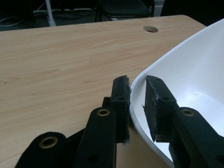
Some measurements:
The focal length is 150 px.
Tell me the distance from the viewpoint to the bin @ [218, 80]. Measure in metres. Format: JSON
Answer:
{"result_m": 0.250}
Which is nearest the camera out of the spot at pixel [197, 101] and the spot at pixel [23, 48]? Format: JSON
Answer:
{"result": "spot at pixel [197, 101]"}
Length of the straight line joining the bin @ [218, 80] and the spot at pixel [101, 68], in metres? Format: JSON
Answer:
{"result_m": 0.223}
Checking: how far is the spot at pixel [185, 96] from my camera right now, in metres? Format: JSON
Answer:
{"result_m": 0.256}
Please compute the straight-line distance between the spot at pixel [185, 96] and the spot at pixel [197, 101]. Measure in metres. Format: JSON
Answer:
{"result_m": 0.025}
